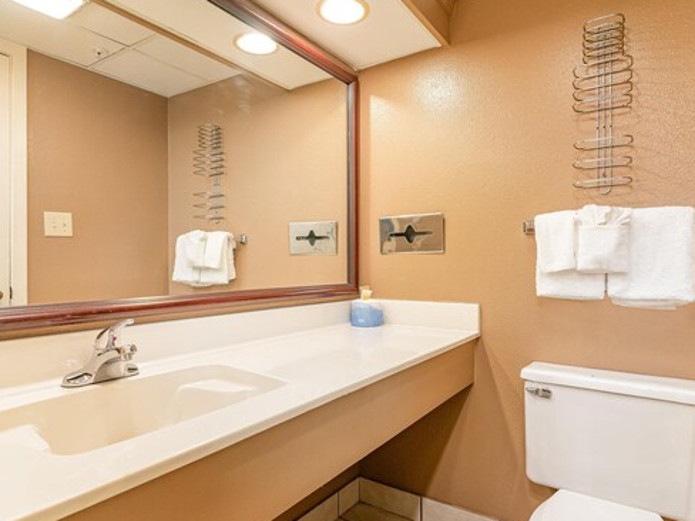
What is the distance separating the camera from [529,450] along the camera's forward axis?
1.46 metres

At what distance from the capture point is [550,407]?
4.63 feet

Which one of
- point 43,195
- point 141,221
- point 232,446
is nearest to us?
point 232,446

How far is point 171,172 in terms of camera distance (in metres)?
1.44

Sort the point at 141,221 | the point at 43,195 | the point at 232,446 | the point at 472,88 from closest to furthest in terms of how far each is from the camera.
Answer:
the point at 232,446 < the point at 43,195 < the point at 141,221 < the point at 472,88

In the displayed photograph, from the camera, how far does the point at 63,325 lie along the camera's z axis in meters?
1.04

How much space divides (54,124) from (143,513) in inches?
40.5

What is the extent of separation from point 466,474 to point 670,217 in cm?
116

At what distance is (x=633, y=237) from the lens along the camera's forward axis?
130cm

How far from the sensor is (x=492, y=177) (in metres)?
1.64

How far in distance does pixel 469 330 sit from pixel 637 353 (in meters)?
0.54

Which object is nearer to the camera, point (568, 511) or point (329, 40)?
point (568, 511)

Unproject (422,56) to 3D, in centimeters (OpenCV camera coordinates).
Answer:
(31, -83, 183)

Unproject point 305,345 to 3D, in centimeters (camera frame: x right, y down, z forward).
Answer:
(-14, 28, 146)

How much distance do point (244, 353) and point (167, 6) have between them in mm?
1075

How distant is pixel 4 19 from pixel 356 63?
4.11ft

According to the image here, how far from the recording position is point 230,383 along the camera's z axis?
1175mm

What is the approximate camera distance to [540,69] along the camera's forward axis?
5.10 ft

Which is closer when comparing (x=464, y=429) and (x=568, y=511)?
(x=568, y=511)

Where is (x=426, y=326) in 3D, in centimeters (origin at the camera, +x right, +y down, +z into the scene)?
(32, 27, 178)

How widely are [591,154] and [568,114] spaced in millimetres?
161

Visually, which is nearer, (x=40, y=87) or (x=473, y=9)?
(x=40, y=87)

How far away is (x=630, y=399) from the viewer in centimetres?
128
